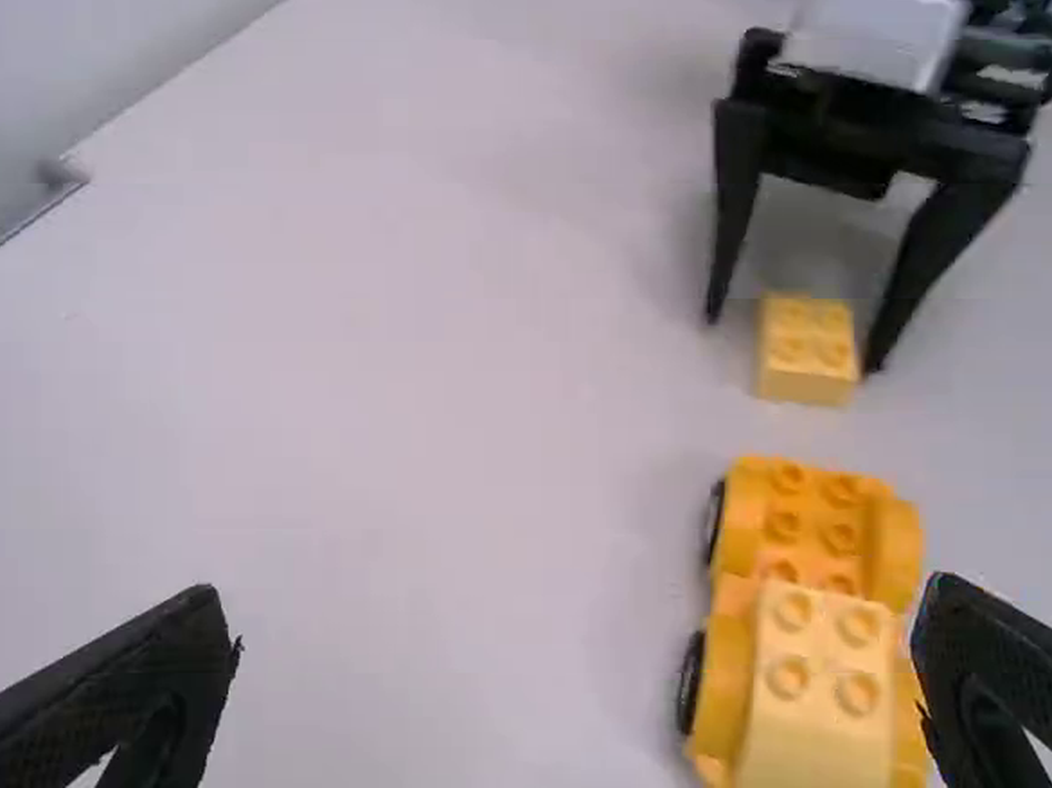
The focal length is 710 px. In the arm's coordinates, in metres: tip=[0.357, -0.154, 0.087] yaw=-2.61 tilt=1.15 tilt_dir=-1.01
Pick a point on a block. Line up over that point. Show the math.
Block: at (810, 357)
Where the gripper would land: (603, 779)
Offset right in the image ≈ 0.079 m
Offset up in the image ≈ 0.127 m
Image right, in the arm's axes = (cos(yaw), sin(yaw)) = (cos(-2.61), sin(-2.61)) = (-0.862, -0.507)
Image up, in the arm's axes = (-sin(yaw), cos(yaw)) = (0.507, -0.862)
Move = offset right · image right + offset up · image up = 0.079 · (-0.862, -0.507) + 0.127 · (0.507, -0.862) = (-0.004, -0.150) m
New position = tip + move = (0.357, -0.154) + (-0.004, -0.150) = (0.353, -0.304) m
Distance to move = √((-0.004)² + (-0.150)²) = 0.150 m
Lined up before moving (within 0.02 m)? 0.150 ≥ 0.02, so no
